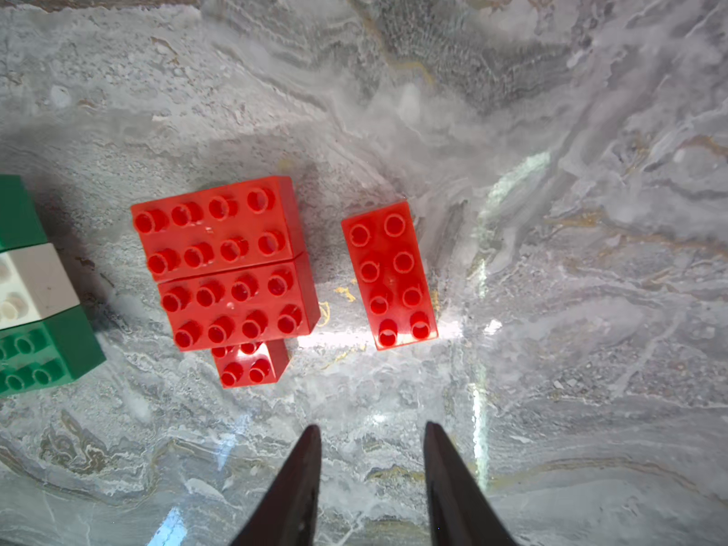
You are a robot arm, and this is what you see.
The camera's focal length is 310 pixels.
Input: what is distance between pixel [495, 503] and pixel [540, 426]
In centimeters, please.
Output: 6.0
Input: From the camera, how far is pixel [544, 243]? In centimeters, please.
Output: 15.0
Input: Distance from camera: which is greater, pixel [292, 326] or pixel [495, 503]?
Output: pixel [495, 503]
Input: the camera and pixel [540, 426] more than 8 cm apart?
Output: yes
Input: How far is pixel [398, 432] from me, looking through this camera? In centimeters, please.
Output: 18.9
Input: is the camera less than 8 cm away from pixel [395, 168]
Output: no
